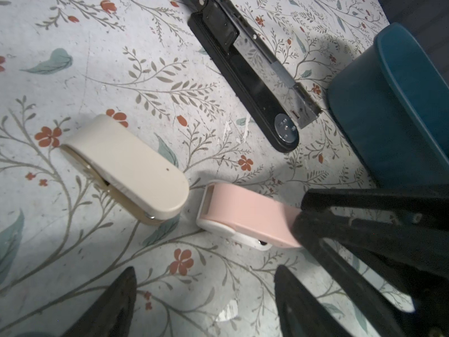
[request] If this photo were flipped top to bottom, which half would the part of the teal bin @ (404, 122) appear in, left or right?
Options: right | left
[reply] right
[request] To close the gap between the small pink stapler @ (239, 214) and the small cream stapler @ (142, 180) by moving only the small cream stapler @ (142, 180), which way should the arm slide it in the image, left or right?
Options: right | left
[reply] right
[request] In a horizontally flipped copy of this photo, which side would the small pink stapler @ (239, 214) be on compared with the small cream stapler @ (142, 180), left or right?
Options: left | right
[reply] left
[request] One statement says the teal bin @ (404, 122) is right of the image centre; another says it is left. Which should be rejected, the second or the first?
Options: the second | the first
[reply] the second
